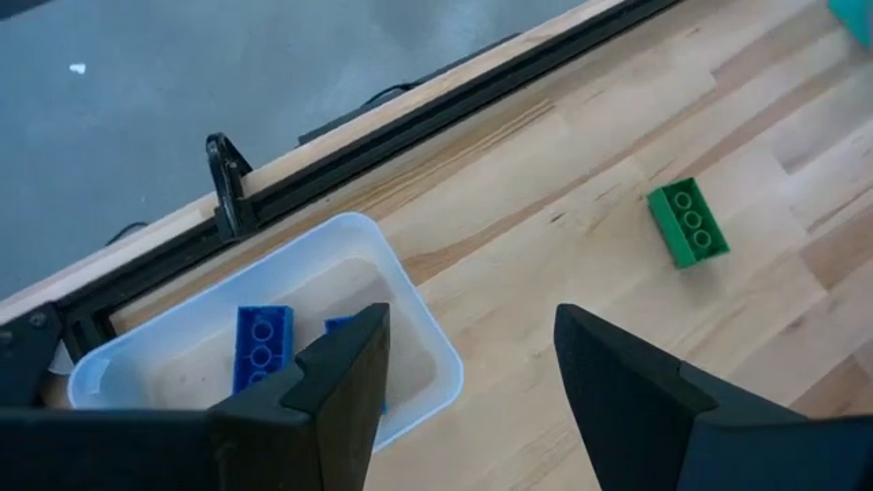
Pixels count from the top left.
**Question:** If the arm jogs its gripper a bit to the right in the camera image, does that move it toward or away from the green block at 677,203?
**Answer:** Toward

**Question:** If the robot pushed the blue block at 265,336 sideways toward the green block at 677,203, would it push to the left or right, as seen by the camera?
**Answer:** Right

